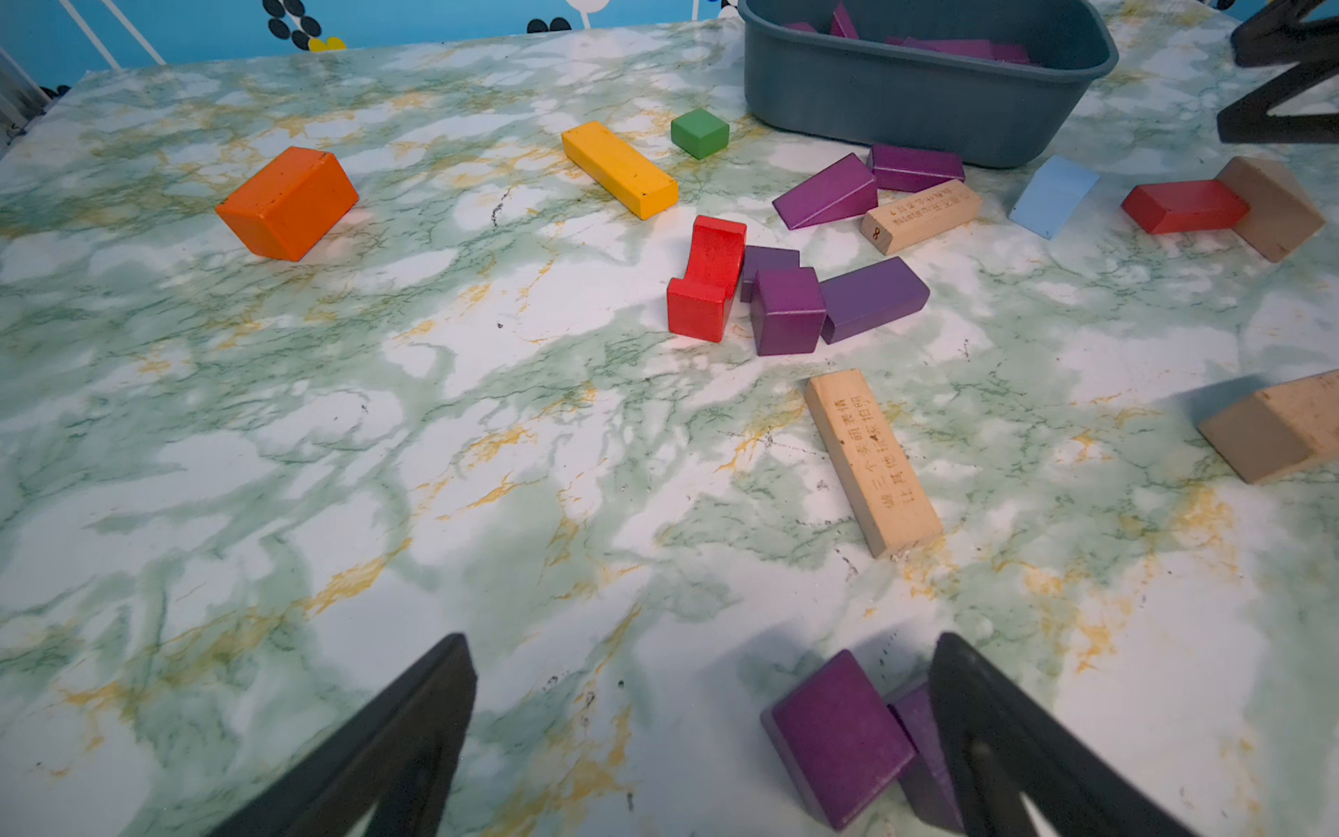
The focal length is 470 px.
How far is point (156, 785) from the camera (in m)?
0.147
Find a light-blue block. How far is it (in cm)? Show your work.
Pixel: (1050, 195)
Edges: (1030, 181), (1074, 210)
Span in the image = √((1074 − 1030)² + (210 − 181)²) = 53 px
Actual span ≈ 3.0 cm
Depth = focal length × actual span ÷ span in the image = 470 × 3.0 ÷ 53 = 26.6 cm
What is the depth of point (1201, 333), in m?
0.257
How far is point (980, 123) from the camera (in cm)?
30.9
